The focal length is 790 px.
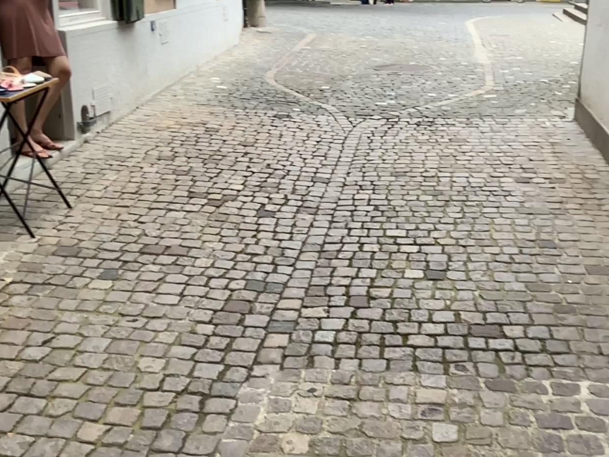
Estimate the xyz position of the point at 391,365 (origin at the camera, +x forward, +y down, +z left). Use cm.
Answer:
(268, 46, -30)

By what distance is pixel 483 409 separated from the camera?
2.41 m

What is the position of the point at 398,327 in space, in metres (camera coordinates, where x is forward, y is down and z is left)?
(2.94, 0.37, -0.35)

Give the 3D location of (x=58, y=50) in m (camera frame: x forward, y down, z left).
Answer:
(4.80, -1.08, 1.49)

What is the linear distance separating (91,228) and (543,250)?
2163 mm

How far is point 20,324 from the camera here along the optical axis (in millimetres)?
2965

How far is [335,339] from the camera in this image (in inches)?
113

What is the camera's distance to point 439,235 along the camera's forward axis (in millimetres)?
3816

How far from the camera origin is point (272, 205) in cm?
426

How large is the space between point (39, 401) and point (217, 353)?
1.96 ft

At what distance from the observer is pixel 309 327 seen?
296 centimetres

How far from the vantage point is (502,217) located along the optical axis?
159 inches

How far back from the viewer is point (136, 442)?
232 cm

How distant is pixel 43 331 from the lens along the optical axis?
2.92 metres

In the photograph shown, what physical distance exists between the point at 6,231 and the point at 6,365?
1.28 m
